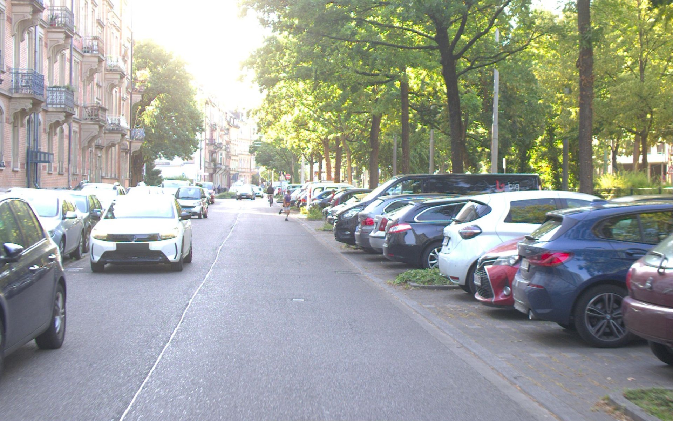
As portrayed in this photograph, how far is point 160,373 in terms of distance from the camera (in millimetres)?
9900

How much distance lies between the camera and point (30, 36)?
158 feet

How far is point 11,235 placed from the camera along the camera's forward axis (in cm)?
970

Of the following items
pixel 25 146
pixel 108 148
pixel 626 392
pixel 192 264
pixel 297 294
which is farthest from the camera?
pixel 108 148

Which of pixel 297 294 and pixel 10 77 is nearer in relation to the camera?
pixel 297 294

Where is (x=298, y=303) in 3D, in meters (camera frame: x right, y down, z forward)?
(-0.51, 1.35, 16.83)

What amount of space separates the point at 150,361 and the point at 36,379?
1378 millimetres

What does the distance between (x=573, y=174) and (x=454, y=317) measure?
5695cm

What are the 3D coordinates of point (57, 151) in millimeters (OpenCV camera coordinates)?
(-12579, -2480, 54608)

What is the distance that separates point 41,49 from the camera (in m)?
51.0

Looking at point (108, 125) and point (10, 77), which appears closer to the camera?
point (10, 77)

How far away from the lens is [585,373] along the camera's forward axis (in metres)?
10.4

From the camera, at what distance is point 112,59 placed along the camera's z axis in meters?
67.1

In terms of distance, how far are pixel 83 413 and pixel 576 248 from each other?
571 cm

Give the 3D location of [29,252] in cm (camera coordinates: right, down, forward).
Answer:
(-242, 36, 955)

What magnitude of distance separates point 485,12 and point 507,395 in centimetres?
2444

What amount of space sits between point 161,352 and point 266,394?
241cm

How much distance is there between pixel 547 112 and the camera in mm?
62343

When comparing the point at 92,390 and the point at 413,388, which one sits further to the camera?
the point at 413,388

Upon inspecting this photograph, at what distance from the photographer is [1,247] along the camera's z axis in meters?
9.23

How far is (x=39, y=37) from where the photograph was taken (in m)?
51.0

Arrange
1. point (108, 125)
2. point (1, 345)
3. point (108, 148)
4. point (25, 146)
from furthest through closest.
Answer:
point (108, 148)
point (108, 125)
point (25, 146)
point (1, 345)

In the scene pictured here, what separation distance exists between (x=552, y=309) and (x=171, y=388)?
14.5ft
